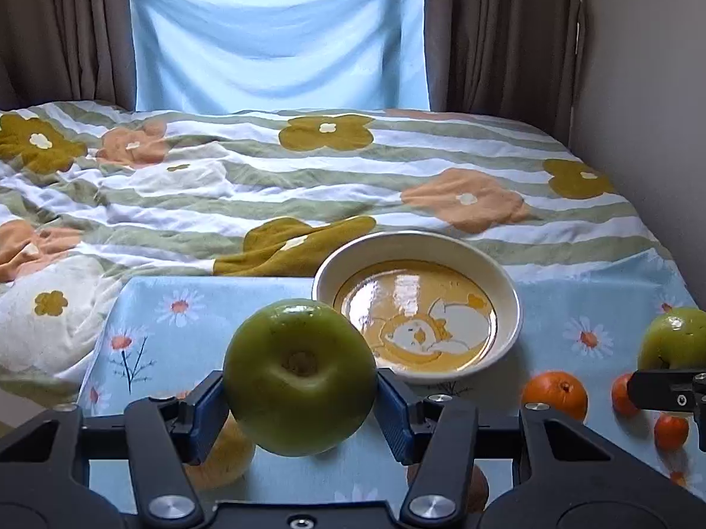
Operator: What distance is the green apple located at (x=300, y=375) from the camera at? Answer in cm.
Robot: 12.3 cm
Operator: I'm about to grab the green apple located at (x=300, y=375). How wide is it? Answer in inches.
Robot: 1.7 in
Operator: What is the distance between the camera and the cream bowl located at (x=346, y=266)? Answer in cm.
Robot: 45.4 cm
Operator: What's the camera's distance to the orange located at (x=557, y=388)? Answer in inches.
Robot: 11.5 in
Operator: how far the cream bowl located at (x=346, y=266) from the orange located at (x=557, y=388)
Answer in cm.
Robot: 24.2 cm
